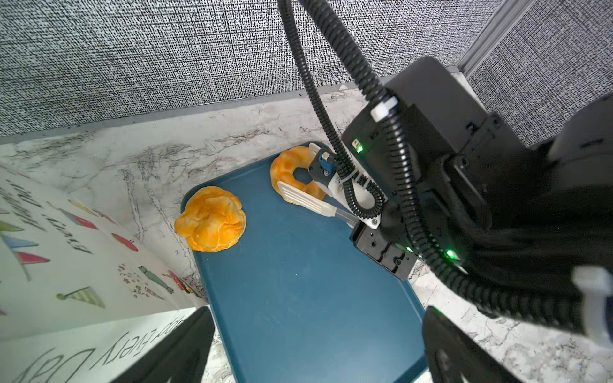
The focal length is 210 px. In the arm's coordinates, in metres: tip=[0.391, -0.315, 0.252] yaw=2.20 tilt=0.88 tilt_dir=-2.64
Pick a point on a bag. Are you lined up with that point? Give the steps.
Bag: pixel (66, 248)
Going straight down, the gripper lands at: (288, 301)
Offset right in the image ≈ -0.157 m
Offset up in the image ≈ 0.036 m
Image right, in the arm's axes = (cos(yaw), sin(yaw)) = (cos(2.20), sin(2.20)) = (-0.589, 0.808)
Image up, in the arm's axes = (-sin(yaw), cos(yaw)) = (-0.808, -0.589)
Move = offset right * image right + offset up * image up = -0.157 * (-0.589, 0.808) + 0.036 * (-0.808, -0.589) = (0.063, -0.148) m
Goal = tip + move = (0.391, -0.315) + (0.063, -0.148) = (0.454, -0.463) m
Length of the move = sqrt(0.063^2 + (-0.148)^2) = 0.161 m
Lined up (within 0.02 m)? 0.161 >= 0.02, so no
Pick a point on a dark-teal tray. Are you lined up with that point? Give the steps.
Dark-teal tray: pixel (298, 282)
Going straight down, the gripper lands at: (288, 301)
Offset right in the image ≈ 0.015 m
Offset up in the image ≈ 0.025 m
Image right, in the arm's axes = (cos(yaw), sin(yaw)) = (cos(2.20), sin(2.20)) = (-0.589, 0.808)
Image up, in the arm's axes = (-sin(yaw), cos(yaw)) = (-0.808, -0.589)
Move = offset right * image right + offset up * image up = 0.015 * (-0.589, 0.808) + 0.025 * (-0.808, -0.589) = (-0.029, -0.003) m
Goal = tip + move = (0.391, -0.315) + (-0.029, -0.003) = (0.362, -0.318) m
Length of the move = sqrt((-0.029)^2 + (-0.003)^2) = 0.029 m
Lined up (within 0.02 m)? 0.029 >= 0.02, so no
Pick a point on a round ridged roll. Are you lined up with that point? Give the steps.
Round ridged roll: pixel (212, 219)
Going straight down, the gripper lands at: (288, 301)
Offset right in the image ≈ -0.108 m
Offset up in the image ≈ 0.097 m
Image right, in the arm's axes = (cos(yaw), sin(yaw)) = (cos(2.20), sin(2.20)) = (-0.589, 0.808)
Image up, in the arm's axes = (-sin(yaw), cos(yaw)) = (-0.808, -0.589)
Move = offset right * image right + offset up * image up = -0.108 * (-0.589, 0.808) + 0.097 * (-0.808, -0.589) = (-0.015, -0.144) m
Goal = tip + move = (0.391, -0.315) + (-0.015, -0.144) = (0.376, -0.459) m
Length of the move = sqrt((-0.015)^2 + (-0.144)^2) = 0.145 m
Lined up (within 0.02 m)? 0.145 >= 0.02, so no
